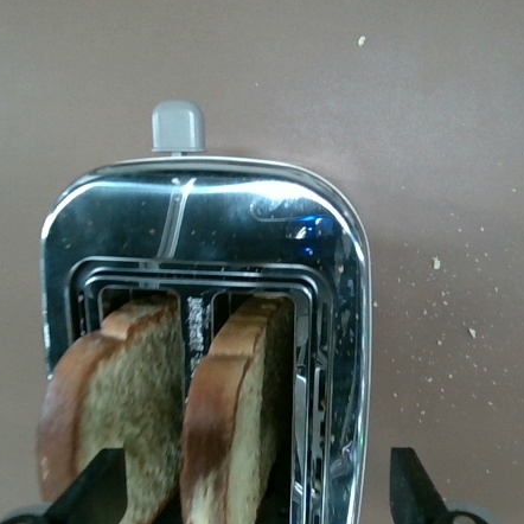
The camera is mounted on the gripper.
<question>Across and up/down, how far is the slice at (114, 391) from where the TCP is pointing, in centimeters? Answer in JSON. Positive means right and up.</question>
<answer>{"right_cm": -6.1, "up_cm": 1.6}</answer>
<question>Across and up/down, how far is the toaster at (206, 231) from where the TCP is pointing, in centimeters? Answer in JSON. Positive means right and up.</question>
<answer>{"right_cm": -2.3, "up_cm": 8.2}</answer>
<question>Estimate the distance from the camera to the slice at (114, 391). In centimeters, please. Answer in JSON.</question>
<answer>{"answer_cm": 18.7}</answer>
